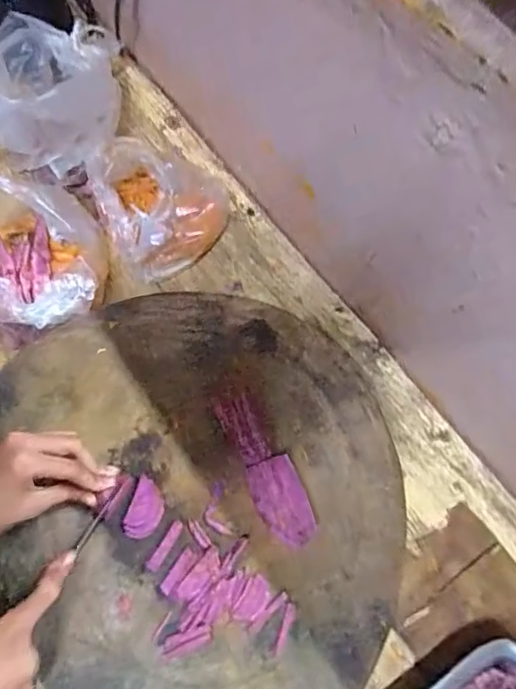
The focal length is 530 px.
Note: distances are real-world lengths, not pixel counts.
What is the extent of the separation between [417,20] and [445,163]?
0.285 feet

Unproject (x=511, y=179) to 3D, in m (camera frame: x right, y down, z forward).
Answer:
(0.140, -0.095, 0.309)

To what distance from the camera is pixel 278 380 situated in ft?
1.62

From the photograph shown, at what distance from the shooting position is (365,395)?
1.638ft

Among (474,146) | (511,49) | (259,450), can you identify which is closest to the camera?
(511,49)

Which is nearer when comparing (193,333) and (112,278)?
(193,333)

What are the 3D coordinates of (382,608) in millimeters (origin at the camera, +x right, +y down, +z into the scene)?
(92, 200, 451)

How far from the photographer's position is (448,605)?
0.52 metres

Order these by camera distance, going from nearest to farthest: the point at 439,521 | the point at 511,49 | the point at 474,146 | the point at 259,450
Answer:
the point at 511,49, the point at 474,146, the point at 259,450, the point at 439,521

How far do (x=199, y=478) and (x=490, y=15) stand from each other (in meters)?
0.38

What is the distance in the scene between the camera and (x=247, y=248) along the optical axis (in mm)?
594

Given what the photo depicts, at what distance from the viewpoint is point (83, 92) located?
1.648 feet

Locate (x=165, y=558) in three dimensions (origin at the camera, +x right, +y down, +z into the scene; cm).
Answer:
(-7.8, 16.9, 44.3)

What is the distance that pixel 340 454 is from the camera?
0.48m

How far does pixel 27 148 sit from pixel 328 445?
1.371 ft

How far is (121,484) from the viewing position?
443 mm

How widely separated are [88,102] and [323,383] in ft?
1.21

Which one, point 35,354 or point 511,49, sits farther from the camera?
point 35,354

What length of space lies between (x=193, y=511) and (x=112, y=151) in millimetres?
365

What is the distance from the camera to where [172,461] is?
464mm

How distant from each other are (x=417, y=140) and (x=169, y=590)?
37.9 centimetres

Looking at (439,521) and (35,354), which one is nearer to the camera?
(35,354)

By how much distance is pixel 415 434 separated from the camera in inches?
21.65
